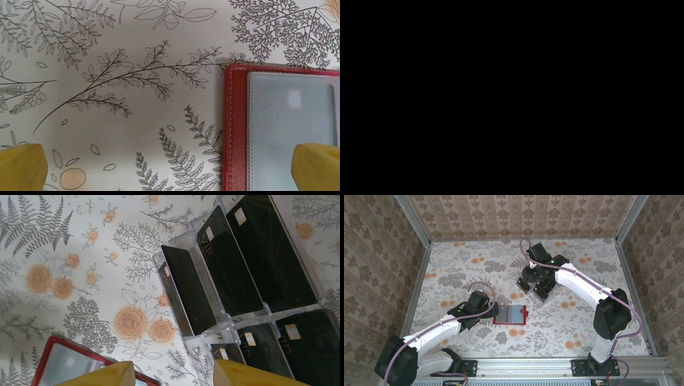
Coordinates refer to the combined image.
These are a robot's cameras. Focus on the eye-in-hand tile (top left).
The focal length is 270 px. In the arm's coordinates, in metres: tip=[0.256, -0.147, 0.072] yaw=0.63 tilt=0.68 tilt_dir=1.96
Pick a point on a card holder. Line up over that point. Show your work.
Card holder: at (293, 117)
Spot straight below the gripper: (159, 138)
Offset right in the picture ~ 0.078 m
Offset up in the picture ~ 0.010 m
Picture right, in the arm's axes = (cos(yaw), sin(yaw)) = (cos(0.63), sin(0.63)) = (0.808, 0.589)
Picture up, in the arm's axes = (-sin(yaw), cos(yaw)) = (-0.589, 0.808)
Move = offset right * picture right + offset up * picture up = 0.078 * (0.808, 0.589) + 0.010 * (-0.589, 0.808) = (0.057, 0.054) m
New position = tip + move = (0.256, -0.147) + (0.057, 0.054) = (0.313, -0.093) m
Length of the move = sqrt(0.057**2 + 0.054**2) = 0.079 m
Lined up before moving (within 0.02 m)? 0.079 >= 0.02, so no
